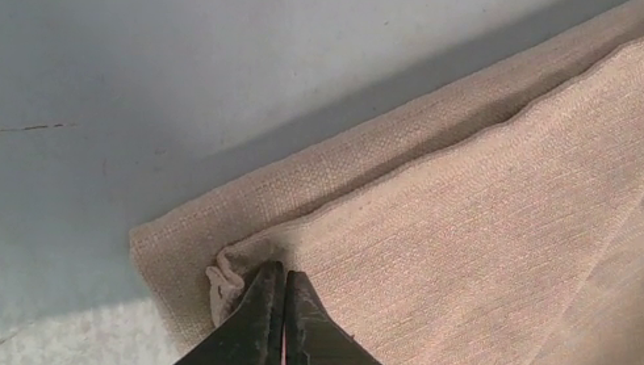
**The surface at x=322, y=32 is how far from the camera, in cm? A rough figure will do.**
That's 13 cm.

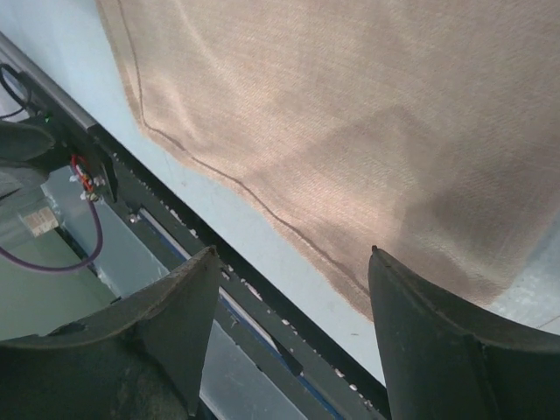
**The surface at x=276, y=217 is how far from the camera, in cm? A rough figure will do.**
That's 22 cm.

